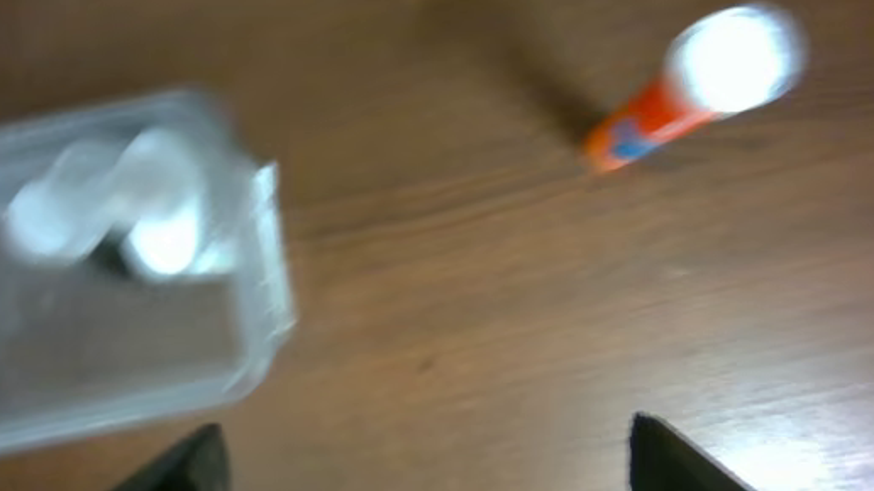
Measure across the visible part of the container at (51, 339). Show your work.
Real size: about 19.3 cm
Edge pixels: (32, 121), (94, 431)
Apparent size = sqrt((94 - 32)^2 + (431 - 121)^2) = 316 px
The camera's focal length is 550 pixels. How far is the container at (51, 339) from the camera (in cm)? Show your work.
Depth = focal length * real size / apparent size = 550 * 19.3 / 316 = 33.6 cm
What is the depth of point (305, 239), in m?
0.326
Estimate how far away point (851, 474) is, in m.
0.309
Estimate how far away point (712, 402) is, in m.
0.314
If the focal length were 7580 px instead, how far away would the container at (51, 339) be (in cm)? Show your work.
Depth = focal length * real size / apparent size = 7580 * 19.3 / 316 = 463.0 cm
